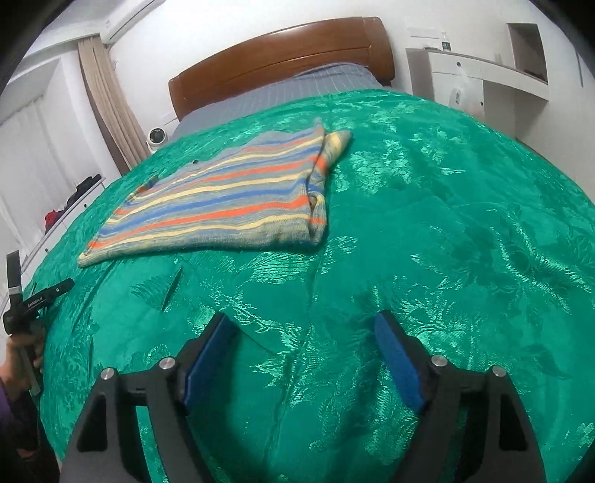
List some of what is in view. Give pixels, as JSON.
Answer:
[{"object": "headboard", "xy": [283, 56]}]

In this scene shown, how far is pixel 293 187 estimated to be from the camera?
187 mm

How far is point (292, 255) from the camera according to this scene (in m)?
0.143

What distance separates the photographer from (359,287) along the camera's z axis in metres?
0.114

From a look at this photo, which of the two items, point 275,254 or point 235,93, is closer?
point 275,254

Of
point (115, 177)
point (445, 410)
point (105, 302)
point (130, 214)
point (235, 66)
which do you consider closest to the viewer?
point (445, 410)

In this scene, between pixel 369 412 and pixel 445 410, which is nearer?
pixel 445 410

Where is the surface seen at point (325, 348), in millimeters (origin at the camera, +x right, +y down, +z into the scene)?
(12, 41, 95)

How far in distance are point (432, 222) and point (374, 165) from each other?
9.8cm

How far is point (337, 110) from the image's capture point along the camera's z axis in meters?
0.446

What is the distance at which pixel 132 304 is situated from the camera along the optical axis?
145 millimetres

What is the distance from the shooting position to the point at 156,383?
56 mm

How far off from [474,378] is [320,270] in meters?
0.096

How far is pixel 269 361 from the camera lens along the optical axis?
0.316ft

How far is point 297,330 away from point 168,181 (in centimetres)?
38.0

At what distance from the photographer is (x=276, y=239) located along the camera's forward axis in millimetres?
151

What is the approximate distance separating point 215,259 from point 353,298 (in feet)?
0.335

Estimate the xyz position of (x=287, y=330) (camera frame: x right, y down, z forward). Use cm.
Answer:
(-0.6, 3.6, 10.6)
